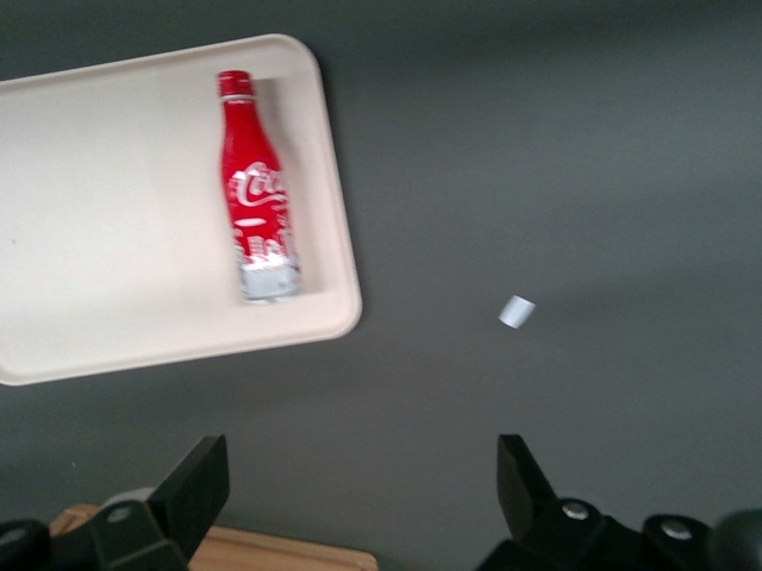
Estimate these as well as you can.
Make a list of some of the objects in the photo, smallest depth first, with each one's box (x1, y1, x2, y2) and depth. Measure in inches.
red Coca-Cola bottle: [218, 70, 301, 303], 14.4 in
white plastic tray: [0, 34, 361, 384], 16.6 in
small white paper piece: [499, 295, 536, 328], 17.3 in

